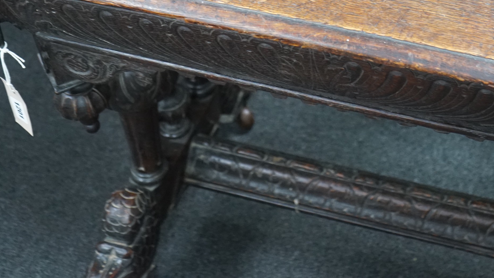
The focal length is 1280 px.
(1) Figure out the length of the paper auction tag at (12,91). Use meters.
Solution: 0.12 m
